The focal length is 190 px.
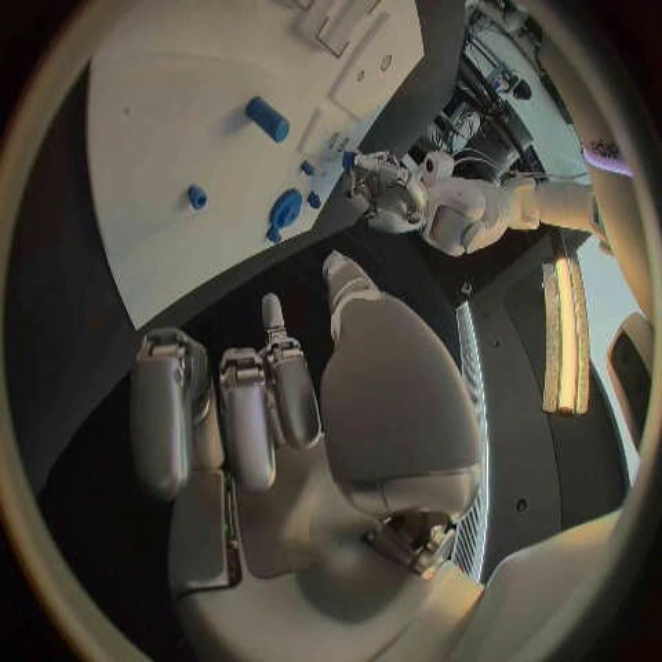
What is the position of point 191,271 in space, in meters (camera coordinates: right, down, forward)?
(-0.165, -0.058, 0.189)

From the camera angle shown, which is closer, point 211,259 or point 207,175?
point 207,175

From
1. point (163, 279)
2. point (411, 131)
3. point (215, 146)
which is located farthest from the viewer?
point (411, 131)

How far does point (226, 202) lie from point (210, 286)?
0.141m

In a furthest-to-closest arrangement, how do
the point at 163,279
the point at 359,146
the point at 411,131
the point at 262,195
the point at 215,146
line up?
the point at 411,131 → the point at 359,146 → the point at 262,195 → the point at 163,279 → the point at 215,146

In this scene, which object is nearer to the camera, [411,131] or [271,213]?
[271,213]

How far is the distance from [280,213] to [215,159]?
148mm

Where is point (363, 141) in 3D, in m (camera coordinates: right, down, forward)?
(0.071, -0.286, 0.279)

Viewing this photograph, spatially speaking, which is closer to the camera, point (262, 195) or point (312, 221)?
point (262, 195)

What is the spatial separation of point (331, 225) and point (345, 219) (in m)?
0.105

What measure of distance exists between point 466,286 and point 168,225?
9.989 ft

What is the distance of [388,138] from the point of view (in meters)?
0.343

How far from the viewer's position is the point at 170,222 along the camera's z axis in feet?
0.381

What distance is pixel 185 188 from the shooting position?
106 mm

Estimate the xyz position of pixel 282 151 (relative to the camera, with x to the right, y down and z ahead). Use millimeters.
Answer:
(-50, -165, 173)

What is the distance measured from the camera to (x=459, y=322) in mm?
2190

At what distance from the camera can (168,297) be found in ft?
0.600

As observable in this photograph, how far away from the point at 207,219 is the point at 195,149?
0.076 m

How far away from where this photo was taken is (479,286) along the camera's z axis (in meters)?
2.124

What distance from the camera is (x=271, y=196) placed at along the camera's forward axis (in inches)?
8.83

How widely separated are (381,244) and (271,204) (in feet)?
5.260

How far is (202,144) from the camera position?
0.091 m

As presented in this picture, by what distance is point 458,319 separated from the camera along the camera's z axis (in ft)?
7.321
